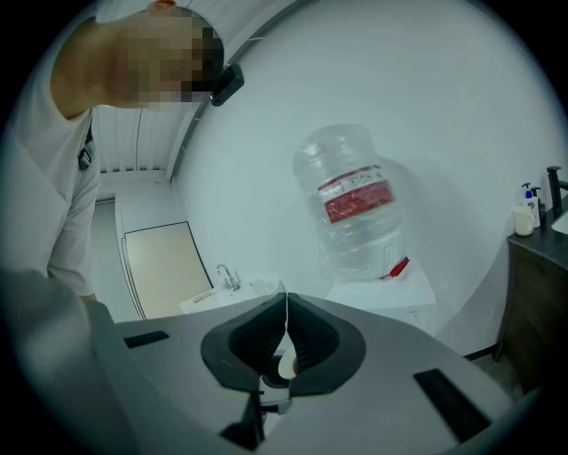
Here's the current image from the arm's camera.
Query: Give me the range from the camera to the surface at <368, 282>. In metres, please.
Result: Approx. 0.317 m
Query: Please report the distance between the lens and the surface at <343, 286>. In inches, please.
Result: Approx. 15.5 in
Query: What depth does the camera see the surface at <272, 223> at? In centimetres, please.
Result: Approx. 77.8 cm
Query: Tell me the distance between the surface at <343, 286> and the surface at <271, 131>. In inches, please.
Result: Approx. 33.1 in
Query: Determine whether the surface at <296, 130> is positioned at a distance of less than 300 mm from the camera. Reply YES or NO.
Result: NO
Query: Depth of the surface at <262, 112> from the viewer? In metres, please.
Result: Approx. 0.689 m
